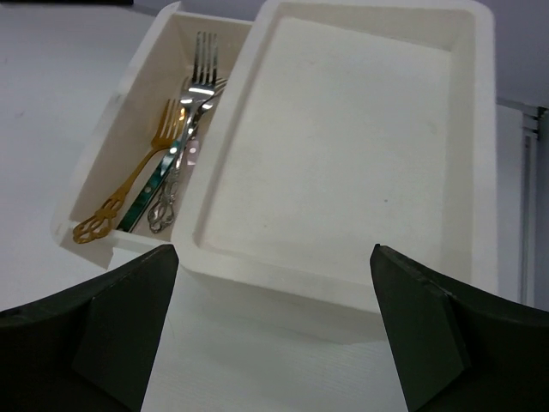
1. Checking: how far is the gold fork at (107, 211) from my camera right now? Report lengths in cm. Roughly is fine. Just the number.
27
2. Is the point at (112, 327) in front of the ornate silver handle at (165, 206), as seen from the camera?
Yes
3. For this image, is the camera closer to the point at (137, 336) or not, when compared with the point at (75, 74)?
Yes
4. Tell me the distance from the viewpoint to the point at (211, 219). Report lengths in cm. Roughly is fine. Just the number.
23
